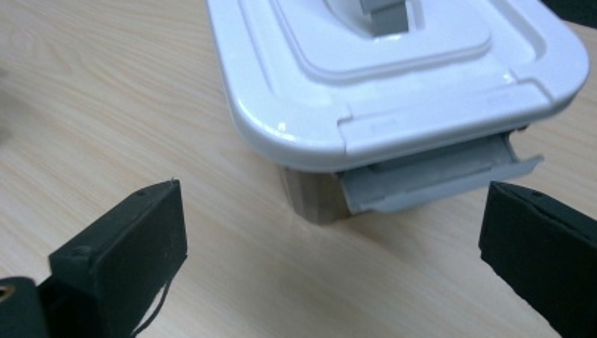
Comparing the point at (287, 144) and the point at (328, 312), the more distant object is the point at (328, 312).
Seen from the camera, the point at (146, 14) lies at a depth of 15.6 inches.
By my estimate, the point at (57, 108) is 12.5 inches from the camera.
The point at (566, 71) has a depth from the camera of 5.6 inches.
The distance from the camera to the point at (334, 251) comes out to 9.3 inches.
